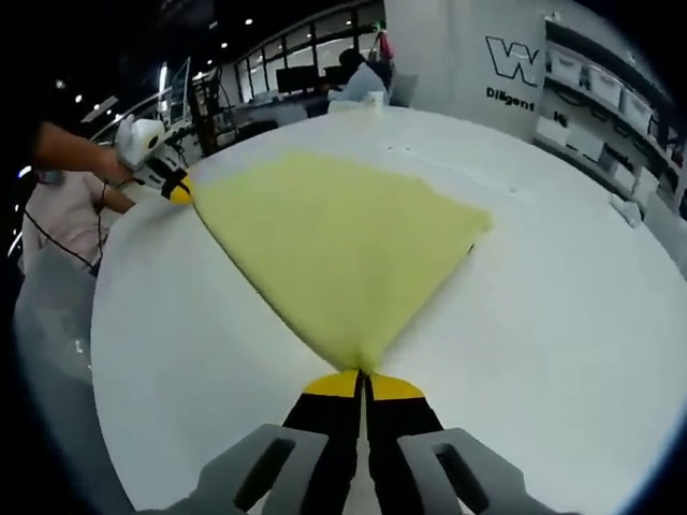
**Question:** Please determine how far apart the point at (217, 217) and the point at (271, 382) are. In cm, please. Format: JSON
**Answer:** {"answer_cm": 22.8}

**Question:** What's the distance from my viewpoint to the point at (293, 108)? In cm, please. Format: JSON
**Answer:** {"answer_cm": 175.4}

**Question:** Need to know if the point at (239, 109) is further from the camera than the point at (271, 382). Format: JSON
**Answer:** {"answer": true}

